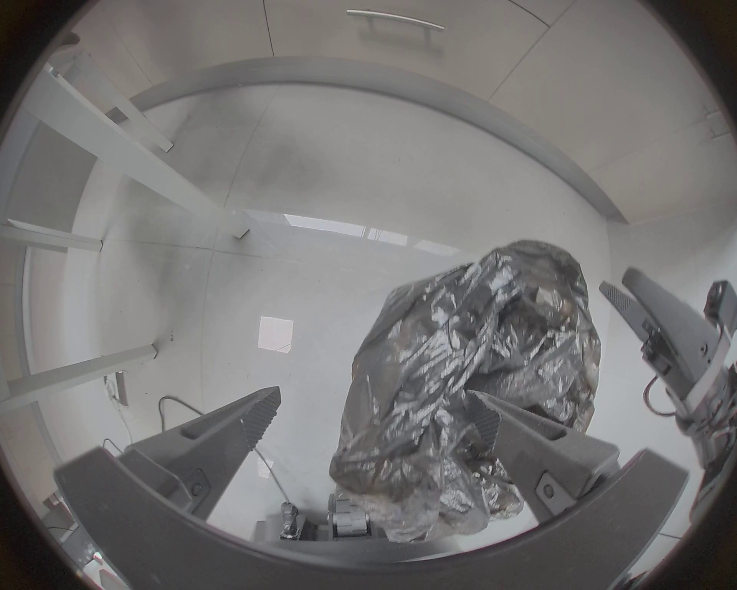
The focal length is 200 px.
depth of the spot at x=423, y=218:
36.0cm
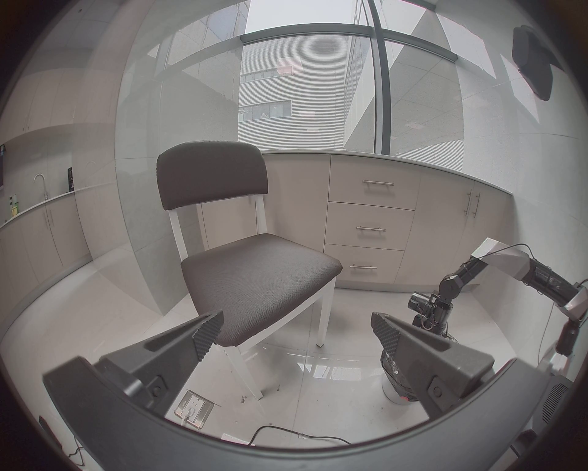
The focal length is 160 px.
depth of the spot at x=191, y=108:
67.5cm
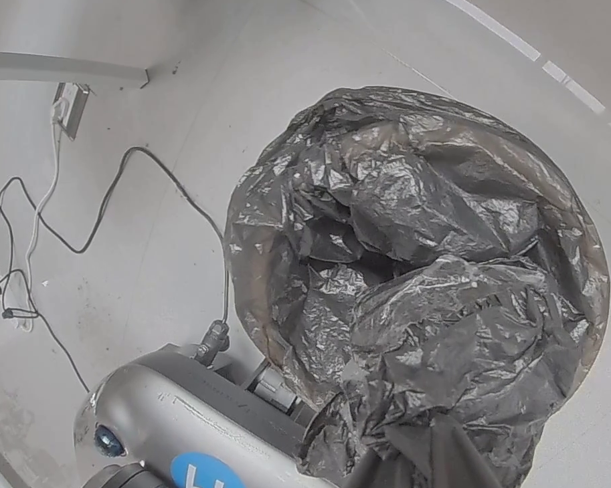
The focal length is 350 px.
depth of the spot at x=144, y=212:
62.2cm
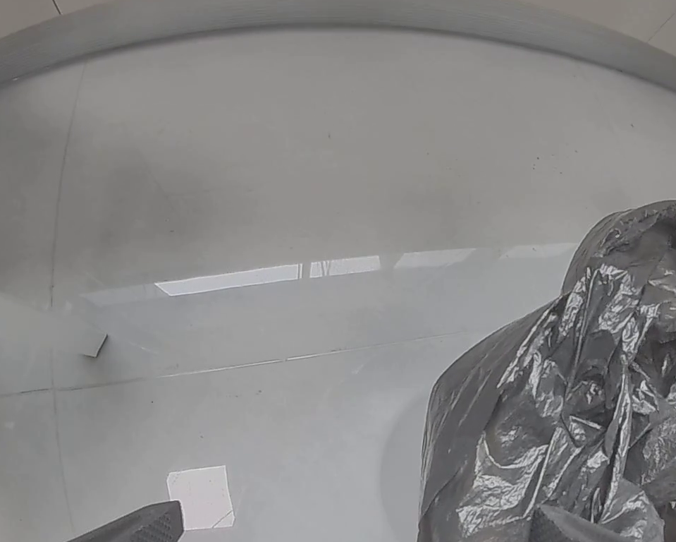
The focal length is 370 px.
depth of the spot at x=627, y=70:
58.5cm
